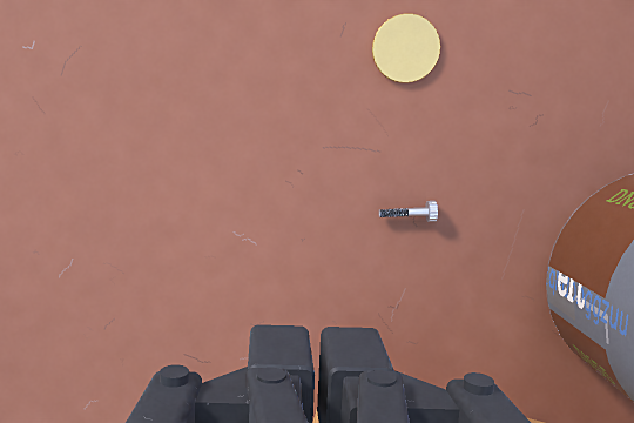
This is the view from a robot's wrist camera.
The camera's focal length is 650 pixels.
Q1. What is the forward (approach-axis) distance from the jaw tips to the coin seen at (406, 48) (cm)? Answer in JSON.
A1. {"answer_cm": 9.9}

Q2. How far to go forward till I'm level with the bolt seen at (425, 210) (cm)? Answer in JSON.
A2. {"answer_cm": 9.3}

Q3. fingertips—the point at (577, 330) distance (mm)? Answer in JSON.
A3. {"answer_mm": 115}

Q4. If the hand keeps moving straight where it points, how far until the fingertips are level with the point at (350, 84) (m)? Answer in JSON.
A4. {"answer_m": 0.100}

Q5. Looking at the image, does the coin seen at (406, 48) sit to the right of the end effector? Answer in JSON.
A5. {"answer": true}

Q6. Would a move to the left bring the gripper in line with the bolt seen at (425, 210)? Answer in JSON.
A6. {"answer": false}

